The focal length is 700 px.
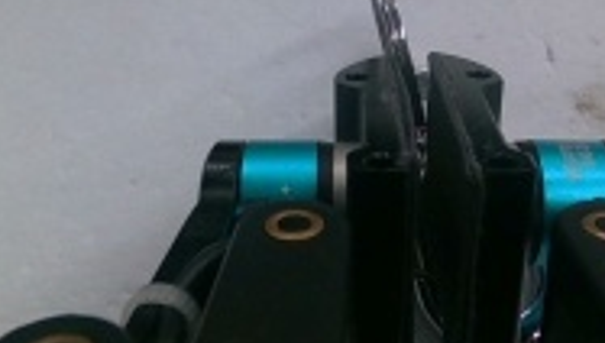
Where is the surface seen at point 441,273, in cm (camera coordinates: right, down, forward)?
(1.8, 1.3, 9.0)

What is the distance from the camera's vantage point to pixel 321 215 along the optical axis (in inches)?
2.90

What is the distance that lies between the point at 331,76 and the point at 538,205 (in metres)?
0.060

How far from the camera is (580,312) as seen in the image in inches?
2.66

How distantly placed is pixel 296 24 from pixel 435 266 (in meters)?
0.063

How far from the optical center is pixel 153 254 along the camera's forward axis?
0.380 feet

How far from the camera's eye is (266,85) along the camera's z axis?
0.130 m

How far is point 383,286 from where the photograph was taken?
8.3 centimetres

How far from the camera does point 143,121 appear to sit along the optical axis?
0.417 feet

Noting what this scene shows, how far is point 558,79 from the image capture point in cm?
13.0

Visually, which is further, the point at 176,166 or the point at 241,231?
the point at 176,166

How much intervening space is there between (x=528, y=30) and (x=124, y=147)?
0.263ft

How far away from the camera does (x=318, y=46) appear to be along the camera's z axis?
0.134 metres

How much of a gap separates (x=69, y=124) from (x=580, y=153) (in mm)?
87

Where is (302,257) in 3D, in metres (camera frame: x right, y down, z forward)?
(0.000, 0.008, 0.068)

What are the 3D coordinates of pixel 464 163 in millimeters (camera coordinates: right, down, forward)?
(19, -1, 80)

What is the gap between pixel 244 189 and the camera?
0.084 metres

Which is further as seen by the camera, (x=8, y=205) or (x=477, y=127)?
(x=8, y=205)

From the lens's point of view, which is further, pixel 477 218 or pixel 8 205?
pixel 8 205

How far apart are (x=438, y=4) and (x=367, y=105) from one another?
56 mm

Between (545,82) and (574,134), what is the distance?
0.012m
